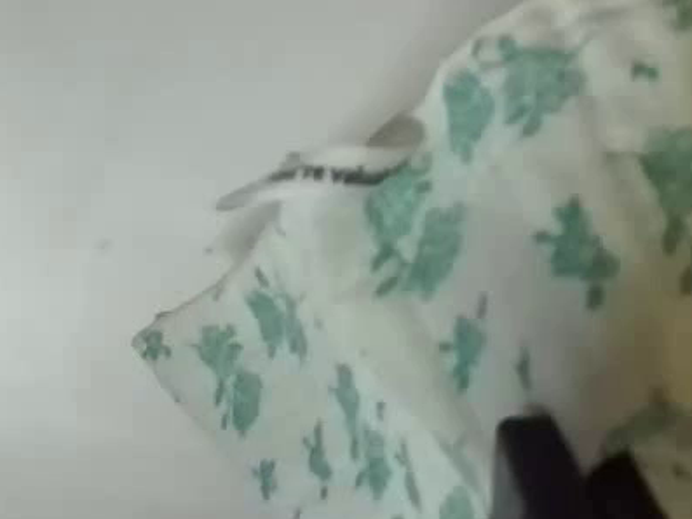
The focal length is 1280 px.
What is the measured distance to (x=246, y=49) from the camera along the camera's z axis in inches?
14.14

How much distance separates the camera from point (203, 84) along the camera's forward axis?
0.362 meters

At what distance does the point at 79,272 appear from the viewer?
1.229 feet

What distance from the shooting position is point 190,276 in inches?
14.67

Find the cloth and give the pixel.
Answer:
(572, 206)

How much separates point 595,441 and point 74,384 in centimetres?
24.6

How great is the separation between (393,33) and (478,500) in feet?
0.671

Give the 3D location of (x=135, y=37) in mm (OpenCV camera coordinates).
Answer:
(-59, -61, 361)

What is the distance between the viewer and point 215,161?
365mm

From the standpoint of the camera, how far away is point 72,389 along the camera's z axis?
38.2cm

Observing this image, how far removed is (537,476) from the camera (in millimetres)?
148

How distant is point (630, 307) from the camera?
16.6 centimetres

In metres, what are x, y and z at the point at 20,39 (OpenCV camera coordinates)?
(-0.091, -0.061, 0.363)
